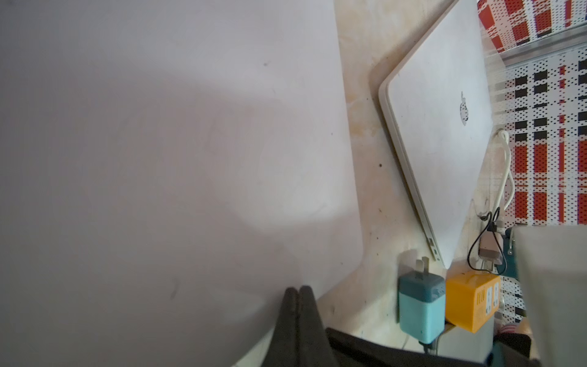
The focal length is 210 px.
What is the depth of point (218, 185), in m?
0.08
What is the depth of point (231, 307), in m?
0.08
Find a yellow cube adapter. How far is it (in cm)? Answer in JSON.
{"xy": [473, 297], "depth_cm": 24.1}
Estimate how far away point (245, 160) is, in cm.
8.3
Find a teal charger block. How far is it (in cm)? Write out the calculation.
Position in the image: (421, 308)
Opposite edges: (397, 305), (445, 305)
Size in the image = 445 - 397 = 48 px
Real size ≈ 4.3 cm
Distance from the camera = focal length × real size / size in the image = 210 × 4.3 / 48 = 18.8 cm
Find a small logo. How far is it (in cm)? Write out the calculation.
Position in the image: (464, 113)
Opposite edges: (464, 97), (464, 125)
Size in the image = 125 - 97 = 28 px
Real size ≈ 3.3 cm
Distance from the camera = focal length × real size / size in the image = 210 × 3.3 / 28 = 24.8 cm
